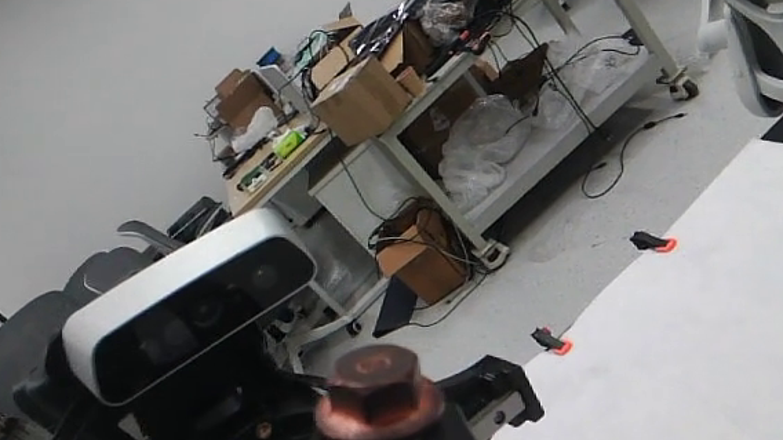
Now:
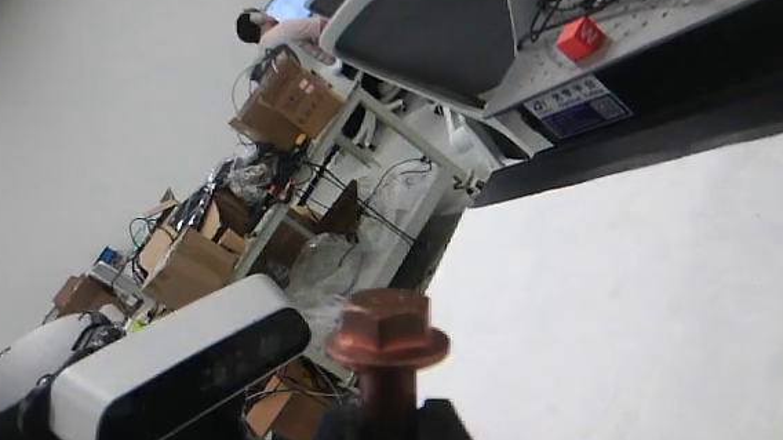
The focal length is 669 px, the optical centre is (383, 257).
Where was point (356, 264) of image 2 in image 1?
[523, 137]
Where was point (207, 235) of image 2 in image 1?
[387, 67]
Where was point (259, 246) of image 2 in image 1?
[436, 93]
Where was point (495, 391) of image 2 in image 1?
[770, 370]
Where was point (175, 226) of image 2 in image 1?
[355, 49]
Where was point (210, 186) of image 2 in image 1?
[400, 15]
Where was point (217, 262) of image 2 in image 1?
[391, 100]
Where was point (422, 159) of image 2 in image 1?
[627, 36]
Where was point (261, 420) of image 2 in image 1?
[390, 263]
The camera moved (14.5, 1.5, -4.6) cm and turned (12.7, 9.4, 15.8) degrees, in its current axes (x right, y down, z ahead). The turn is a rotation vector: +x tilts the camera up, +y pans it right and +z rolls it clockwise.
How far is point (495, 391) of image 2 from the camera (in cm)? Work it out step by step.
Match in image 1: (770, 370)
Lens distortion: small
Without the rotation = (770, 370) rotated by (-12.7, -9.4, -15.8) degrees = (684, 419)
Parallax in x = 684 - 495 = 189 px
Pixels from centre = 684 - 383 = 301 px
Depth = (focal length · move right - pixels from centre · move ahead) / parallax = (669 · 14.5 - 301 · (-4.6)) / 189 = (9700.5 - (-1384.6)) / 189 = 11085.1 / 189 = 58.7 cm
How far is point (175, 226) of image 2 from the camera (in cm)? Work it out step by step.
Match in image 1: (355, 49)
Lens distortion: small
Without the rotation = (355, 49) rotated by (-12.7, -9.4, -15.8) degrees = (212, 229)
Parallax in x = 212 - 175 = 37 px
Pixels from centre = 212 - 383 = -171 px
Depth = (focal length · move right - pixels from centre · move ahead) / parallax = (669 · 14.5 - (-171) · (-4.6)) / 37 = (9700.5 - 786.6) / 37 = 8913.9 / 37 = 240.9 cm
